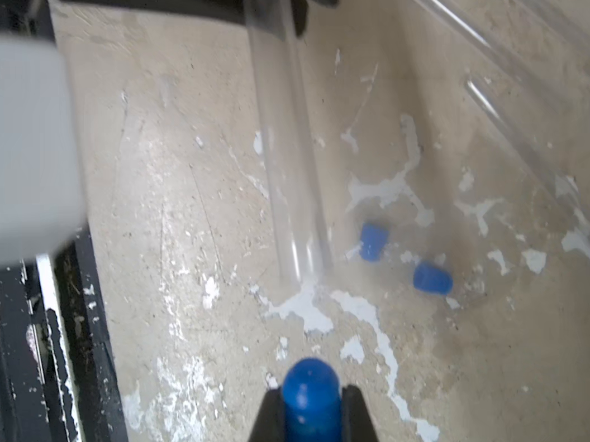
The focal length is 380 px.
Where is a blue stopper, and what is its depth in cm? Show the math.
Pixel: (310, 384)
Opposite edges: (285, 420), (339, 416)
Size in pixels = √((339 - 285)² + (420 - 416)²) = 54 px
Actual size ≈ 1.2 cm
Distance from the camera = focal length × actual size / size in pixels = 380 × 1.2 / 54 = 8.4 cm
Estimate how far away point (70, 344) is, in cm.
25.1
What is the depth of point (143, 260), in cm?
25.1
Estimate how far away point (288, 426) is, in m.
0.084
